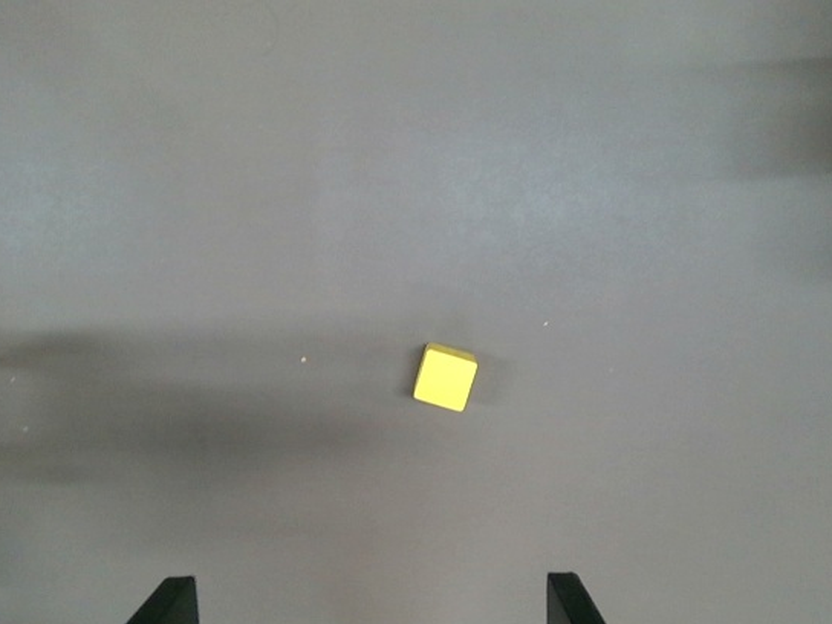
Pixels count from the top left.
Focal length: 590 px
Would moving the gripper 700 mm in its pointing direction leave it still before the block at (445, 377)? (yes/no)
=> no
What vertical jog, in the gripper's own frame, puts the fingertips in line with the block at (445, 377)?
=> 7 mm up
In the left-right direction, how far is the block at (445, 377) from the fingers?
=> 46 mm right
